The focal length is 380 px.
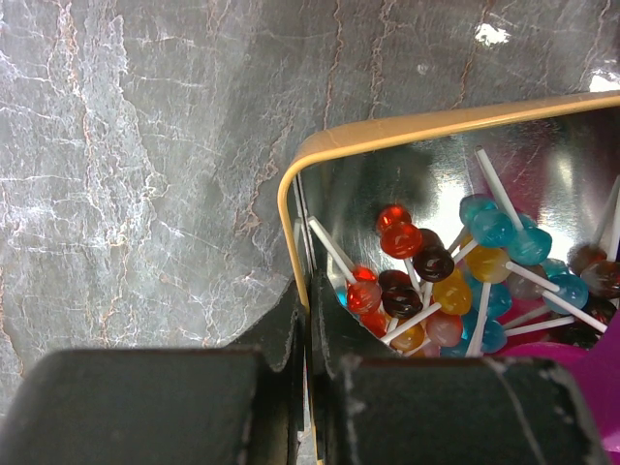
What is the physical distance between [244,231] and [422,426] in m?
0.142

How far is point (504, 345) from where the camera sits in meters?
0.145

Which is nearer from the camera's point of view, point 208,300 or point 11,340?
point 208,300

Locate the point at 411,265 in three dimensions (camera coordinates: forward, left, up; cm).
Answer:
(14.7, -3.7, -1.2)

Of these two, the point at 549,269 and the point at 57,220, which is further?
the point at 57,220

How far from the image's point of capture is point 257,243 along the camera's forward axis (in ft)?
0.545

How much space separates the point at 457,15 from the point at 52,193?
0.184 metres

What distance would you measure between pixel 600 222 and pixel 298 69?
12.6 cm

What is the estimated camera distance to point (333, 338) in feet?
0.275

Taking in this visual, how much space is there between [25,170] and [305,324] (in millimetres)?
158

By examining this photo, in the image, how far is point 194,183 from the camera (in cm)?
16.1

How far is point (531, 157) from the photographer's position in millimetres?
136

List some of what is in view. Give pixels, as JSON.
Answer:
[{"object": "tin", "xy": [387, 131]}]

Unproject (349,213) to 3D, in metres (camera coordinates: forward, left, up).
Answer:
(0.153, -0.013, 0.008)

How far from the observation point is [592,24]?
12.1cm

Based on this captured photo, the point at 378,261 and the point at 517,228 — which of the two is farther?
the point at 378,261

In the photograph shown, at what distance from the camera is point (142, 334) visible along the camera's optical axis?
194 millimetres

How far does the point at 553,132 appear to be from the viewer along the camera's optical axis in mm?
131
